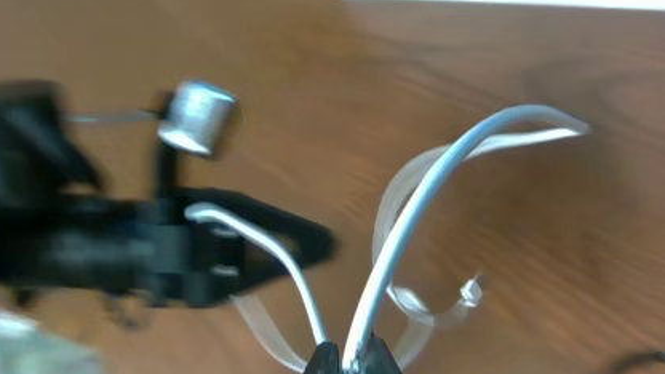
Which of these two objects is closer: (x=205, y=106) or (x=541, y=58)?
(x=205, y=106)

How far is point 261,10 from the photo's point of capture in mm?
950

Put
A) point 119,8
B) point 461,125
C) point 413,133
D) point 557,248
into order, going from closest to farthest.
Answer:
point 557,248, point 461,125, point 413,133, point 119,8

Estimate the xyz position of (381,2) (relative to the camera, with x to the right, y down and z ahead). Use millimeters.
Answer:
(82, -310, 878)

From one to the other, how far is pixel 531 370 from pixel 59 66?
2.570 feet

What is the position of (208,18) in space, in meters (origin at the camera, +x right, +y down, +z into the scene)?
(-0.214, -0.292, 0.907)

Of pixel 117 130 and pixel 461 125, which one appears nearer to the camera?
pixel 461 125

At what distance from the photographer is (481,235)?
528 millimetres

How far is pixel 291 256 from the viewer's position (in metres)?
0.290

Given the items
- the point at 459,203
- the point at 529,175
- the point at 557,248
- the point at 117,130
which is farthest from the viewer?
the point at 117,130

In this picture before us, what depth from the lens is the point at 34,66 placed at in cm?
79.5

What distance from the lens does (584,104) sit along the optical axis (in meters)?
0.527

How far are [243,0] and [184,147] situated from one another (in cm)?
70.1

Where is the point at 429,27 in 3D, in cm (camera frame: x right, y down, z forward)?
(14.1, -23.1, 75.8)

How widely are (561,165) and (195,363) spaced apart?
54.1cm

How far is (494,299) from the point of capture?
48.5cm

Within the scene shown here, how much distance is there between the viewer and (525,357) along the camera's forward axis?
44.1cm

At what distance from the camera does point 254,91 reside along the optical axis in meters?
0.989

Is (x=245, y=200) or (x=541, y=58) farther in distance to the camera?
(x=541, y=58)

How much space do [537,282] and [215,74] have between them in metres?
0.686

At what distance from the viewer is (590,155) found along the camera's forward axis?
494 millimetres

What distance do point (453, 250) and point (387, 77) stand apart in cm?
31.9

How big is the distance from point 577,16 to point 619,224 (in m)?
0.269
